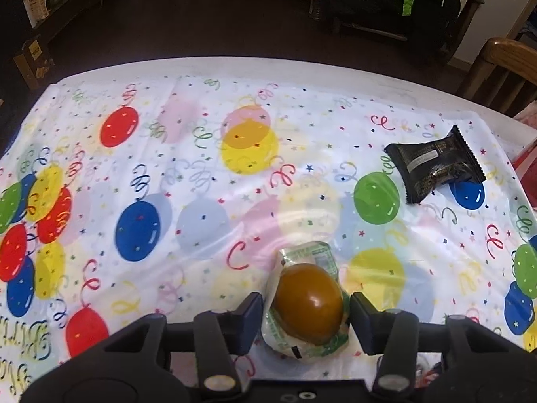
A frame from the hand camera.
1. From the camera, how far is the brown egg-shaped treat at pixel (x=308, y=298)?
140 mm.
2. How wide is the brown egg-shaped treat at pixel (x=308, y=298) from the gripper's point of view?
35 mm.
